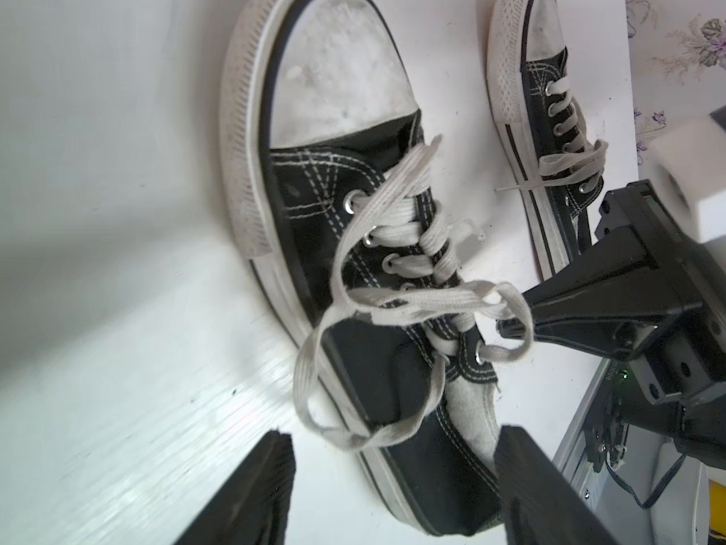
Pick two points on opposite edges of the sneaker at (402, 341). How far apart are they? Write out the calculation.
Real size ≈ 23.9 cm
Edge pixels: (240, 16), (494, 524)
Size in pixels = √((494 − 240)² + (524 − 16)²) = 568 px
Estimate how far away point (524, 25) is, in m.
0.242
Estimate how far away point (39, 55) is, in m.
0.105
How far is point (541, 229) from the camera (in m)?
0.310
